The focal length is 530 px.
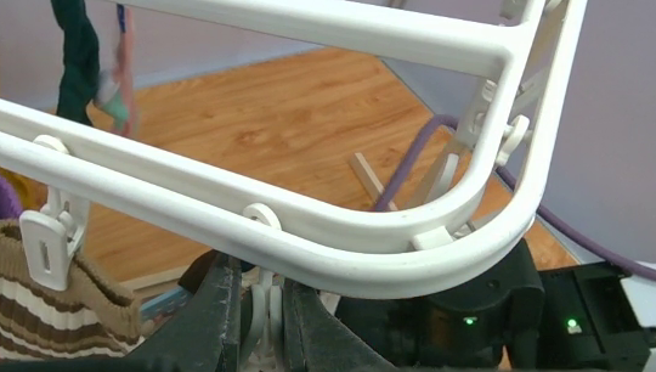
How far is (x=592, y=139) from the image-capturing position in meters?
0.860

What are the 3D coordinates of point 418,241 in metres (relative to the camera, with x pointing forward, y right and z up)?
(0.121, 0.020, -0.013)

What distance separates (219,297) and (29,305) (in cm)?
11.5

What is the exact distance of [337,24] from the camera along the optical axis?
0.178 m

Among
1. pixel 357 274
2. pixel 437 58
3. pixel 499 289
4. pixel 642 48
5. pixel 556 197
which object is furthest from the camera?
pixel 556 197

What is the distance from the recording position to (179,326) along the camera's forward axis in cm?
9.1

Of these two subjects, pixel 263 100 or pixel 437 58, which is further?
pixel 263 100

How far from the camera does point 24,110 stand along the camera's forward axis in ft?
0.467

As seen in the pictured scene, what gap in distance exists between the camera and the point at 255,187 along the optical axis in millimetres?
124

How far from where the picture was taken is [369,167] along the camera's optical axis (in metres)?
0.851

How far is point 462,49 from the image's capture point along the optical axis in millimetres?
166

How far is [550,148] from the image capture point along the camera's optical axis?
13.6cm

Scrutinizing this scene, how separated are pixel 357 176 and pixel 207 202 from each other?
2.302 ft

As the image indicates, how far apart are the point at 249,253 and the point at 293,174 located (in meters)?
0.672

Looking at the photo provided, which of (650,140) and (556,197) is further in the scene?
(556,197)

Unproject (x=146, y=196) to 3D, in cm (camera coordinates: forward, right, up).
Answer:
(12.3, -4.4, -0.2)

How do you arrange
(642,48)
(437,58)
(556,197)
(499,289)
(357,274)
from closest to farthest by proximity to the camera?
(357,274) < (437,58) < (499,289) < (642,48) < (556,197)

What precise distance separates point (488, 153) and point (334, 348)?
2.87 inches

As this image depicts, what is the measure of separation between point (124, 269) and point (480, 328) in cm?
44.9

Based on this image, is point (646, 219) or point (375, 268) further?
point (646, 219)

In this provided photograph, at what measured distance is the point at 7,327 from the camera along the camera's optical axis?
19.1 centimetres

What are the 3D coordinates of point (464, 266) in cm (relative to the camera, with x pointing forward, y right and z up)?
(11.6, 2.9, -1.8)
